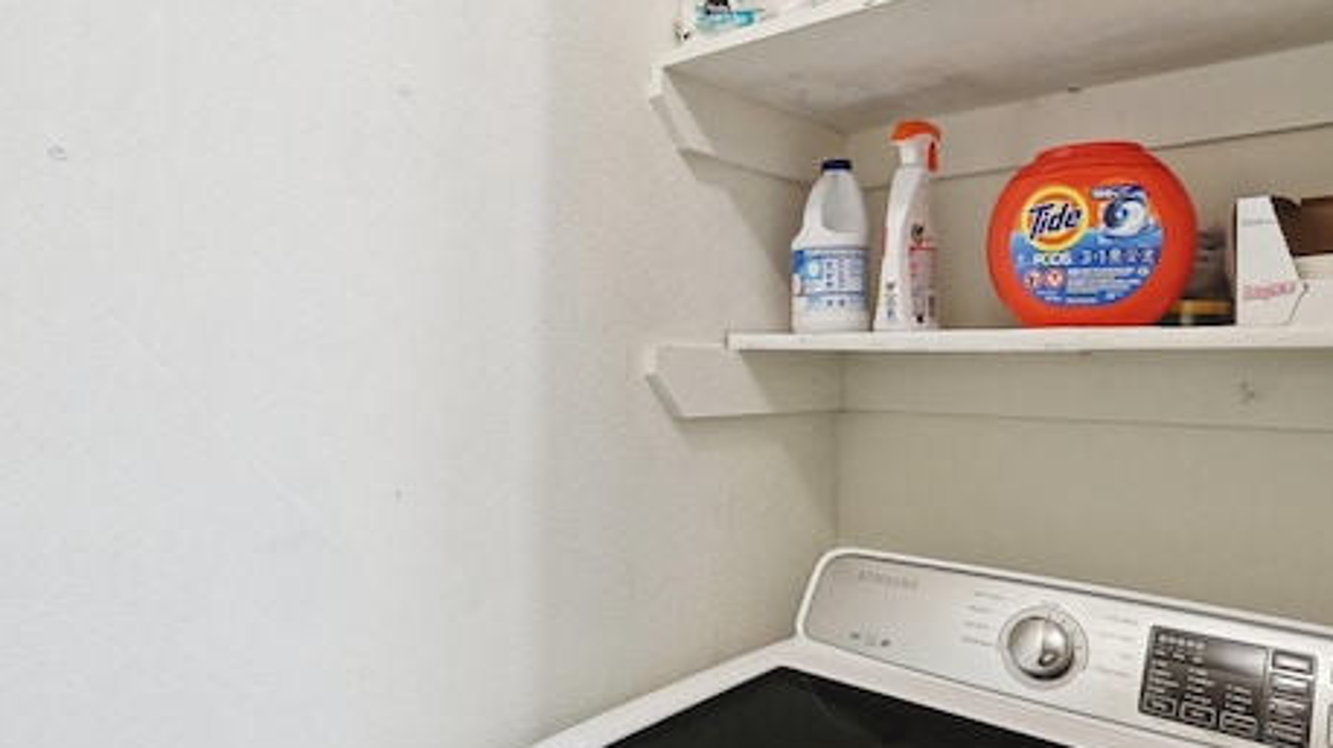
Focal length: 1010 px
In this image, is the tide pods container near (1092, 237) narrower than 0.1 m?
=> no
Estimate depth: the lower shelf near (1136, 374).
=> 1.35 m
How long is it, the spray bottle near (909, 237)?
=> 0.27 m
